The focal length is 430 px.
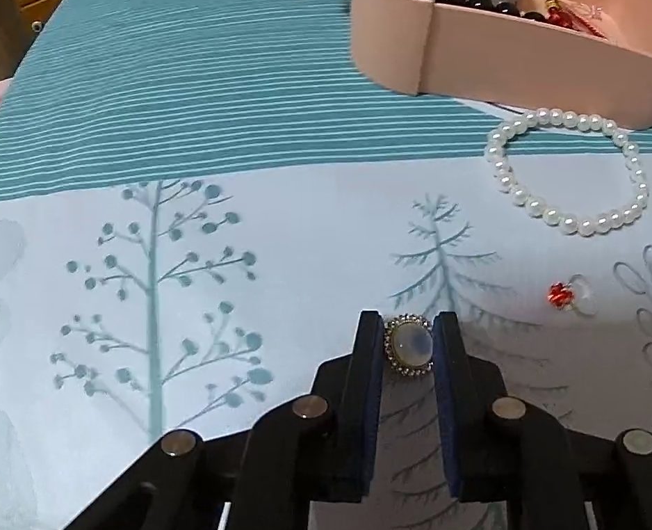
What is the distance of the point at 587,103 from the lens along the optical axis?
0.518 feet

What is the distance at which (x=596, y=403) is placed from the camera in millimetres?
115

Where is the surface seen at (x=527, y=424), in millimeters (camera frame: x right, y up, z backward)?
(36, -31, -70)

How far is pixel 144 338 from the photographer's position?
0.14 metres

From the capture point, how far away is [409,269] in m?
0.14

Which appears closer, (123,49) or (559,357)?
(559,357)

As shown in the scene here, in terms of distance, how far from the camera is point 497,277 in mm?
138

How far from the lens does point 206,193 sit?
0.16 metres

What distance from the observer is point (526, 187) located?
0.15 metres

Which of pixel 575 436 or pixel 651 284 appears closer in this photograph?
pixel 575 436

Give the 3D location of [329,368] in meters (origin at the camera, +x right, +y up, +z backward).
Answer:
(0.000, -0.025, -0.101)

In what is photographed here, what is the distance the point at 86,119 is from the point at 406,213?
0.534 ft

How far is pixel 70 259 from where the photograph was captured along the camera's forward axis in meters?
0.15

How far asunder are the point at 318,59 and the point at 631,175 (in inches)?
6.19

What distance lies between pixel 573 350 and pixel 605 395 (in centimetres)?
2.0

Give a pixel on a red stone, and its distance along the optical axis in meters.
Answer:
(569,293), 0.125 meters

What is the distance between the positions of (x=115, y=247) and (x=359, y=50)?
0.13 metres

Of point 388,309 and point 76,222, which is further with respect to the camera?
point 76,222

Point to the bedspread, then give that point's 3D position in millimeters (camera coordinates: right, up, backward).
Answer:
(236, 234), at (-32, 10, -150)
